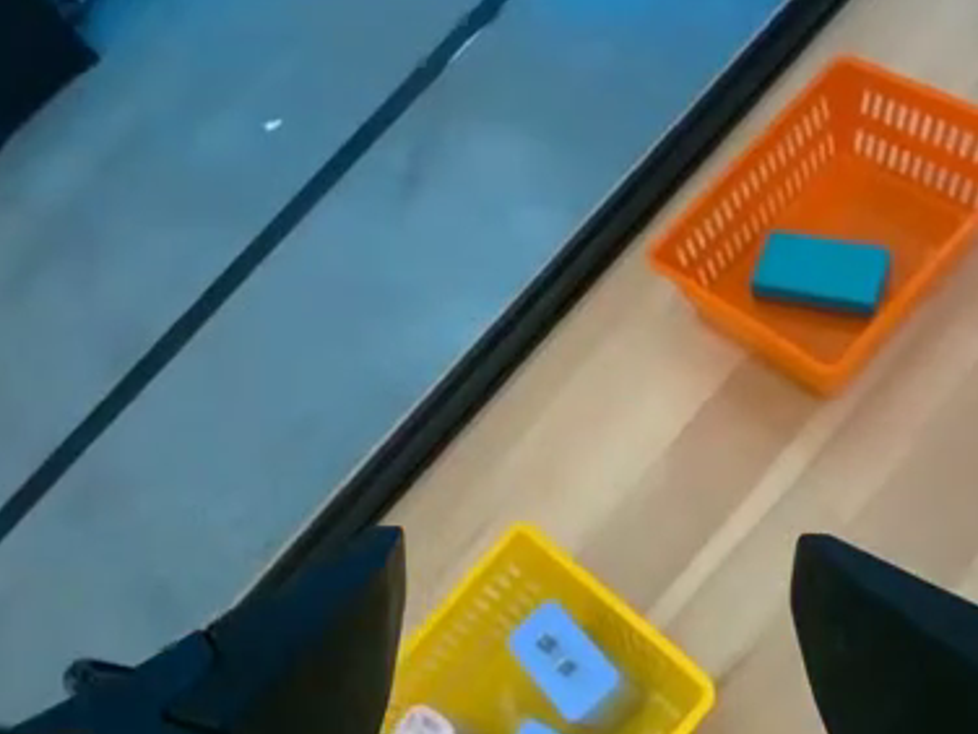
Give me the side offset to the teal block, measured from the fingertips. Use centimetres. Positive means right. 14
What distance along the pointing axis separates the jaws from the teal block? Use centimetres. 32
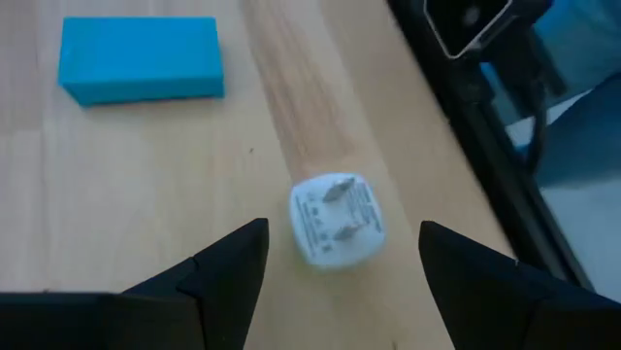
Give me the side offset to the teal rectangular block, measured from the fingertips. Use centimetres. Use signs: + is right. -8
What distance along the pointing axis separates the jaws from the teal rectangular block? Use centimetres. 4
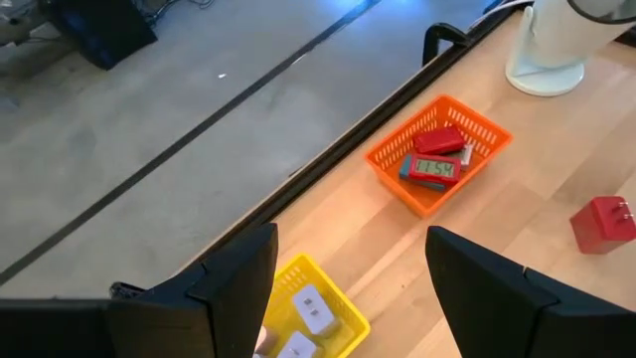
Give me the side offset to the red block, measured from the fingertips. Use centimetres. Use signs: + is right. 28
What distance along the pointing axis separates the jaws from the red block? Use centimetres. 20
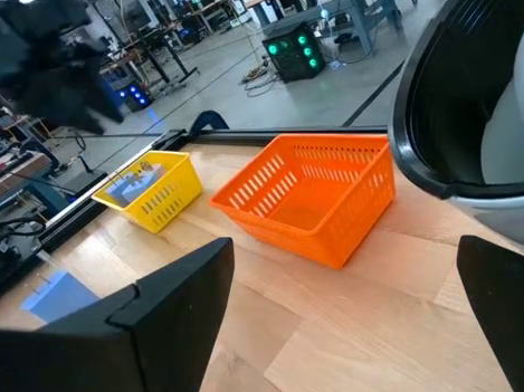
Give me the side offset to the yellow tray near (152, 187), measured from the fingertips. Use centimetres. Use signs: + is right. -21
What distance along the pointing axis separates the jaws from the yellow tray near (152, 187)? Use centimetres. 32
